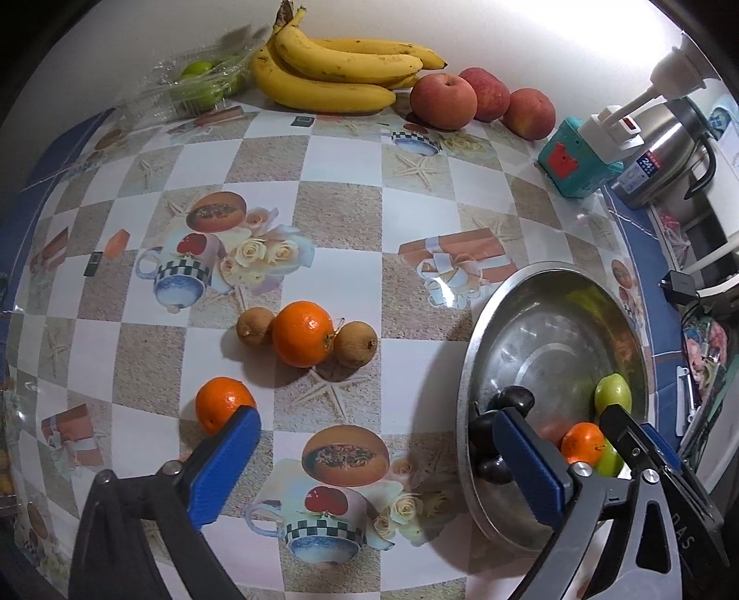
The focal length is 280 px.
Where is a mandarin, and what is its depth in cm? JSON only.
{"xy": [303, 333], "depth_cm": 14.3}
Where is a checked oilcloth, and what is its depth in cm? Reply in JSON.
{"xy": [337, 203], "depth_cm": 20.1}
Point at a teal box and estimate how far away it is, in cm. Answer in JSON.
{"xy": [575, 164], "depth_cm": 22.4}
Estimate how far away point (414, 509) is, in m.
0.156
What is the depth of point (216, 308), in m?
0.169
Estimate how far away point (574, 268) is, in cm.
19.1
